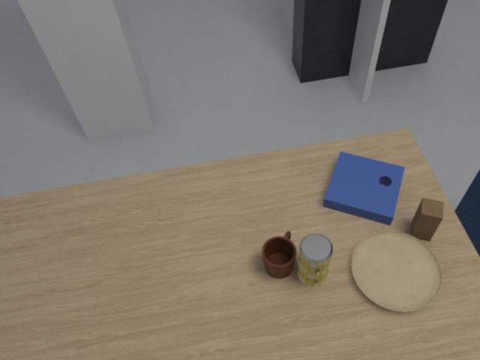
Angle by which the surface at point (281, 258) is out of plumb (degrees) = 89
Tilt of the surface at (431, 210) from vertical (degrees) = 90
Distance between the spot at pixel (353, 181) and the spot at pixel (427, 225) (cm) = 20
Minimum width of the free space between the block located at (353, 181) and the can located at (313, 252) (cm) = 14
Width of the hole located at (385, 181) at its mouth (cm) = 3
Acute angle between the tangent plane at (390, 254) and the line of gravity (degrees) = 90
